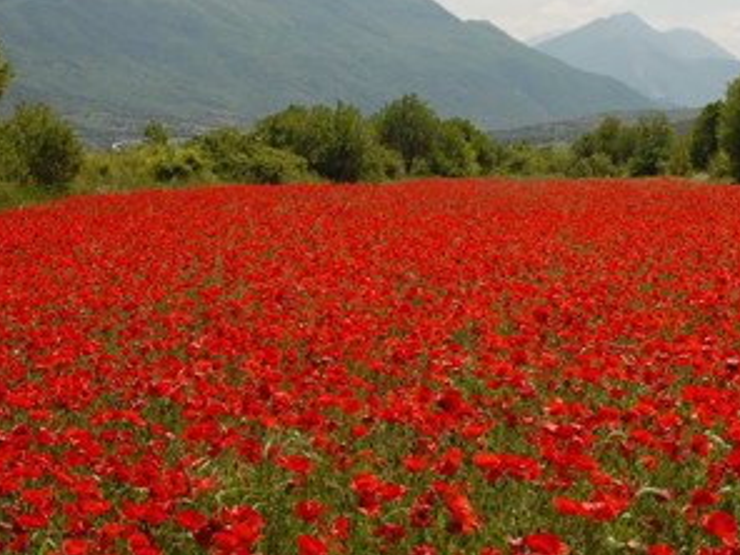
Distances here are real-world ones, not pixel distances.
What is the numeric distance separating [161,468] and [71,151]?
36.8 m

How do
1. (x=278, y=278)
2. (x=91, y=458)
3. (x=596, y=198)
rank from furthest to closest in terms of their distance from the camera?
(x=596, y=198) > (x=278, y=278) > (x=91, y=458)

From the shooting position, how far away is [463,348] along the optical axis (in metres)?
7.61

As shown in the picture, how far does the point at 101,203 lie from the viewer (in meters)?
27.8

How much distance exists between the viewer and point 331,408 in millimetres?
5872

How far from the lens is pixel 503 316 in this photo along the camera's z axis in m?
8.62

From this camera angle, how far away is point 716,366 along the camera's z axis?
16.1 ft

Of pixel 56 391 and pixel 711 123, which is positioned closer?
pixel 56 391

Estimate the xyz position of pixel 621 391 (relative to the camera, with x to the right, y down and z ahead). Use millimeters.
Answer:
(1541, 699, 5445)

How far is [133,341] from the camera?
830cm

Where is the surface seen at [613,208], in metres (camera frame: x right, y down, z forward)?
(6.23, -1.76, 22.84)

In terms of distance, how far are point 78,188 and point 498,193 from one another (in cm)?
1777

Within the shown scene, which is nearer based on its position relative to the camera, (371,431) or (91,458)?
(91,458)

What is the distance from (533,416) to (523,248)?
8.38m

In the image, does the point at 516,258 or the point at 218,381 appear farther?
the point at 516,258

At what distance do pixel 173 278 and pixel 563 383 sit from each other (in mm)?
6991

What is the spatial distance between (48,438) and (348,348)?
2.98 meters

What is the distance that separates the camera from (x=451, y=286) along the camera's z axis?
10.6 m

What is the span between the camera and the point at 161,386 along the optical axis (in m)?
4.91

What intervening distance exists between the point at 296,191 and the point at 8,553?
30584 millimetres

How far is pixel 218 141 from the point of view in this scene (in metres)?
52.6

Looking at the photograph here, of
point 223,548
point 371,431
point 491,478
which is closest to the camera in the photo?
point 223,548

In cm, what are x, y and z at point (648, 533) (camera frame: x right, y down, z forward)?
(122, 112, 384)
